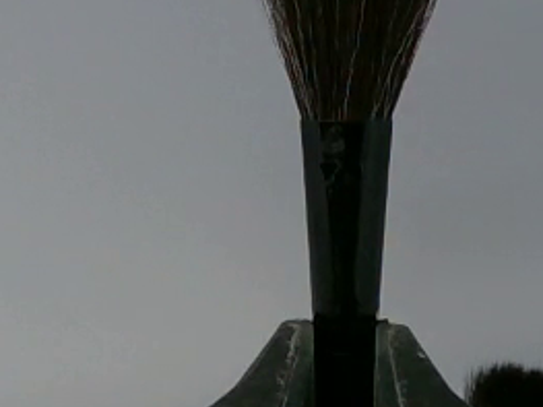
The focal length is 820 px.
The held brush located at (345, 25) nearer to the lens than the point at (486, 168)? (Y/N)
Y
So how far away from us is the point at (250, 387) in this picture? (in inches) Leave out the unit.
4.3
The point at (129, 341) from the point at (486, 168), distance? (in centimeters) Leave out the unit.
16.2
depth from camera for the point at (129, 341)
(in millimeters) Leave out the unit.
343
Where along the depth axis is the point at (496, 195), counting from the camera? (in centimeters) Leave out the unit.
30.3
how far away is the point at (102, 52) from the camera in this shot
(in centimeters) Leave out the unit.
25.1
